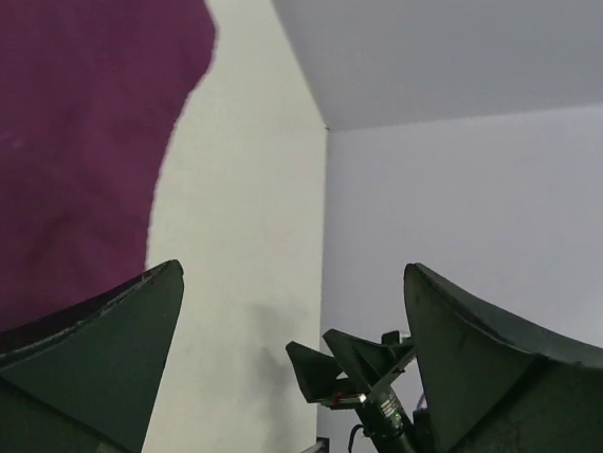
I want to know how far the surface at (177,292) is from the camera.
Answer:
5.7 inches
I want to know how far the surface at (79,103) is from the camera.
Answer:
7.9 inches
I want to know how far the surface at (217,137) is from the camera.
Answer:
18.3 inches
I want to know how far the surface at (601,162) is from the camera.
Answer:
34.1 inches
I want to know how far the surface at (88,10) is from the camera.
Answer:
8.1 inches
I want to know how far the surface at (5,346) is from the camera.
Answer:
2.9 inches
